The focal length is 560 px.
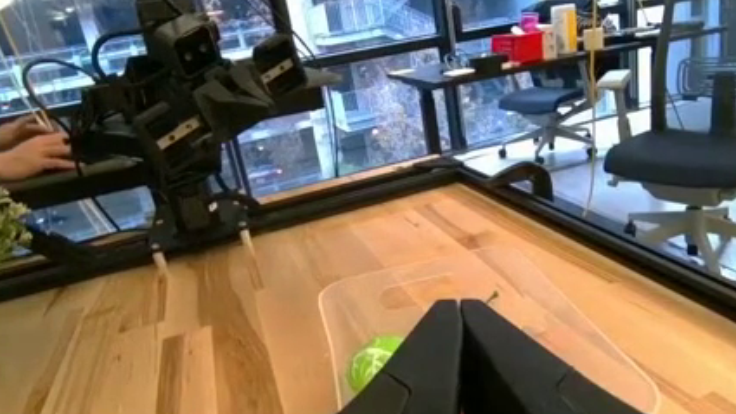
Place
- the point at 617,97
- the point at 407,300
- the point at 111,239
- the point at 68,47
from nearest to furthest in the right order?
1. the point at 407,300
2. the point at 111,239
3. the point at 617,97
4. the point at 68,47

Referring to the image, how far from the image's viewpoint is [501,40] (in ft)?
8.358

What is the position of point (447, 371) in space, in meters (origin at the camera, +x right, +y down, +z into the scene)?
(0.011, 0.022, 0.072)

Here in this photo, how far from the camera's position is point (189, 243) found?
0.742 metres

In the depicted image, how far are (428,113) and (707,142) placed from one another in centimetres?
124.4

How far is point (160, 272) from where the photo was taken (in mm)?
698

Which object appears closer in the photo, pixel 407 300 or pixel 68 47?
pixel 407 300

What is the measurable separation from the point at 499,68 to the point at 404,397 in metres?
2.562

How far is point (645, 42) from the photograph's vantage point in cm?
268.2

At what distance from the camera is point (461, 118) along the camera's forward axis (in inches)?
133.11

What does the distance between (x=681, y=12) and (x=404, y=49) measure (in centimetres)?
166.4

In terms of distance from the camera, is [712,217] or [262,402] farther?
[712,217]

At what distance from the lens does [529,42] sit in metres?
2.481

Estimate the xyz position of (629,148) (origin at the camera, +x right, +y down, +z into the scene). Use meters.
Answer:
(1.075, -0.242, 2.236)

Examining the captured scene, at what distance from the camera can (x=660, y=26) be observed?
2303 millimetres

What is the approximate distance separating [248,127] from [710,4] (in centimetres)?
224.6

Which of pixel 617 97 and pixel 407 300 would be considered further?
pixel 617 97

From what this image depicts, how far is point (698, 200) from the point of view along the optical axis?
2020mm

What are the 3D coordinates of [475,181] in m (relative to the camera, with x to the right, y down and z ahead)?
(0.156, -0.037, 0.801)

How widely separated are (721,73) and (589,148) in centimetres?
141.9

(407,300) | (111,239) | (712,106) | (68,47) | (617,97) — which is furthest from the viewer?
(68,47)

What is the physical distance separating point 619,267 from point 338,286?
10.89 inches

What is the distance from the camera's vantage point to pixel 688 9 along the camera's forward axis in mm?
2197
